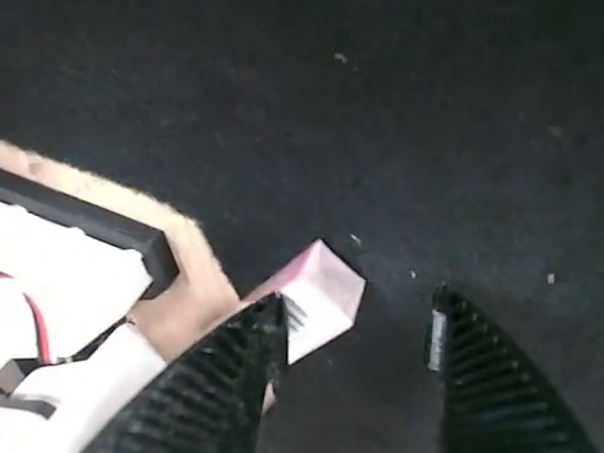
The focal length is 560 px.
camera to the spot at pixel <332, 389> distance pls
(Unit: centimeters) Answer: 15.3 cm
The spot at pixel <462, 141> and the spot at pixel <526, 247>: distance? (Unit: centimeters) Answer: 2.8 cm
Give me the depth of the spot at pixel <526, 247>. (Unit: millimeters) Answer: 118 mm
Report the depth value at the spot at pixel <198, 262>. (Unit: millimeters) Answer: 145 mm
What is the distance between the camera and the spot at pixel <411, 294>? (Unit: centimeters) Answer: 13.1 cm
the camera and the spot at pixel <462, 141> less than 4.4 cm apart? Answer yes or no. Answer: no
